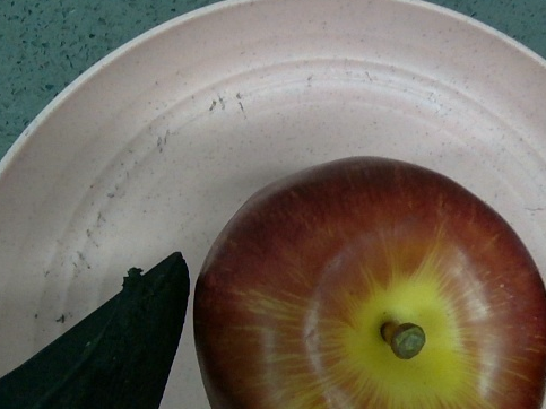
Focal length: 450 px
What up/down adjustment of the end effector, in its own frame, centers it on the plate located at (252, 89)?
up: 1.7 cm

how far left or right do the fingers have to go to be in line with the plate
left: 3.8 cm

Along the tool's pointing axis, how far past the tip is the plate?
8.1 cm

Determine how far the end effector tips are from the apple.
2.2 cm

